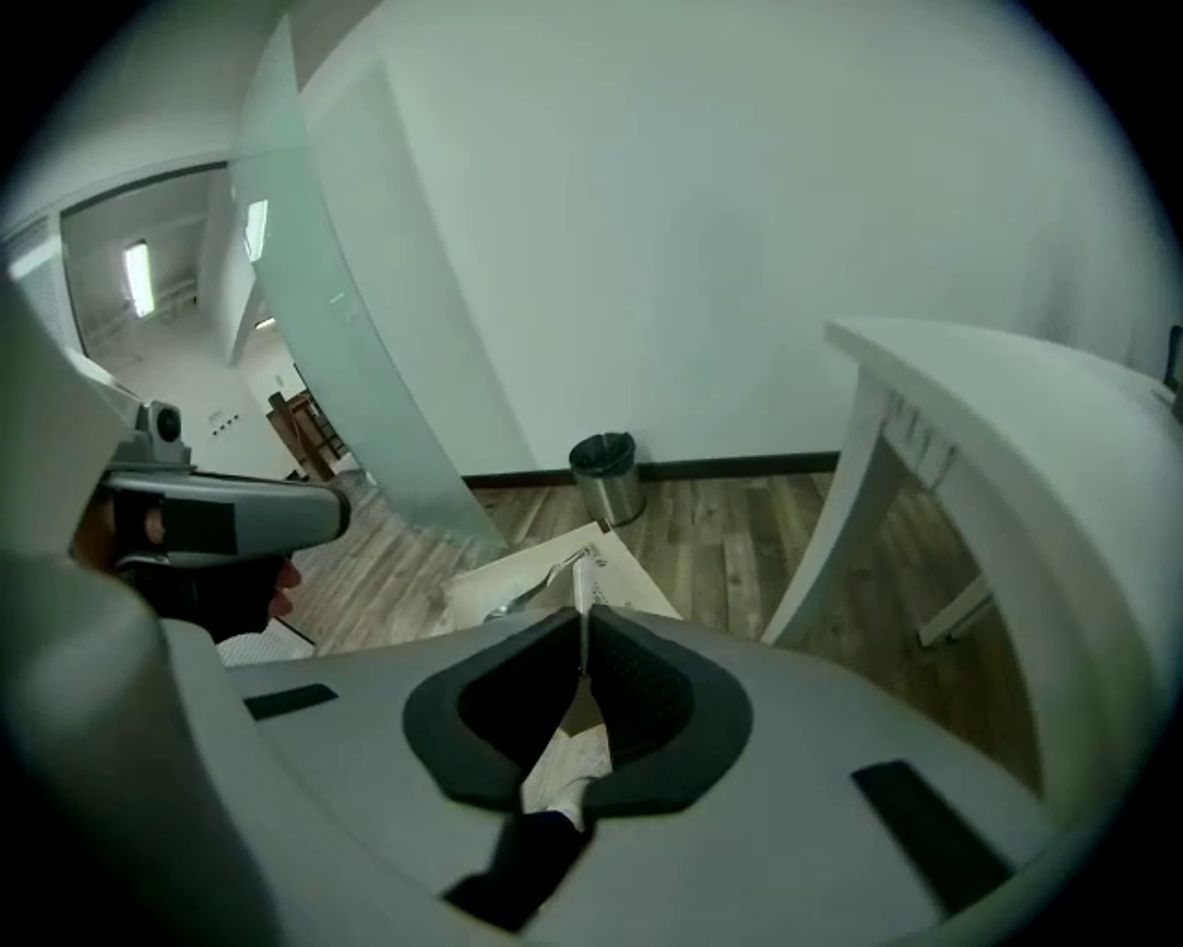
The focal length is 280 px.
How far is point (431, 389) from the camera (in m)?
1.23
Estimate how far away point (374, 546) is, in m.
1.40
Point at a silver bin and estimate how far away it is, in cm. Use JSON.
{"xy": [607, 476], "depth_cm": 94.0}
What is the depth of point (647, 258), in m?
0.71
